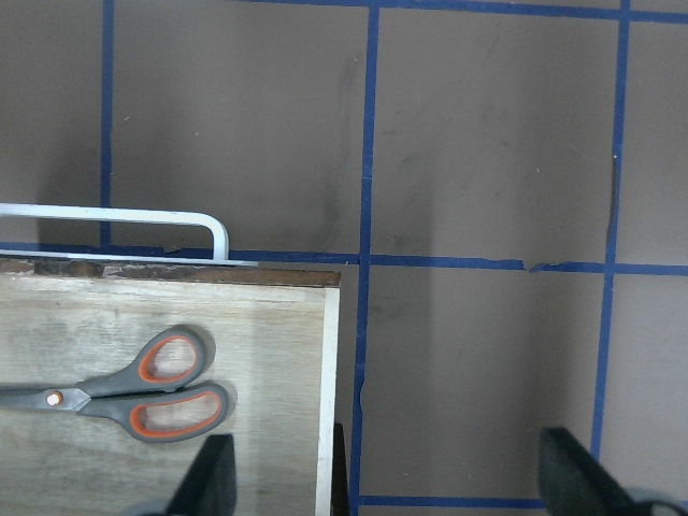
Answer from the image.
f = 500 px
Question: I'd like the distance from the camera to point 629,36. I need it in inches. Number only.
Answer: 18.5

Question: How far are point 531,220 and point 301,402 from each other? I need it in inches. Number only.
Answer: 10.9

Question: How far would I have to move to get from point 187,114 to point 34,323 in a straight line? I need it in inches. Number only.
Answer: 8.8

Question: Order point 529,401 and point 301,402 by distance to the camera: which is closest?
Answer: point 301,402

Question: Calculate the distance from point 252,474 to point 629,36. I need it in inches. Number only.
Answer: 20.1

Question: I need to know which of point 187,114 and point 34,323 is farther from the camera.
Answer: point 187,114

Question: What distance is point 252,474 from the camera at? I need it in inches. Number only.
Answer: 14.2

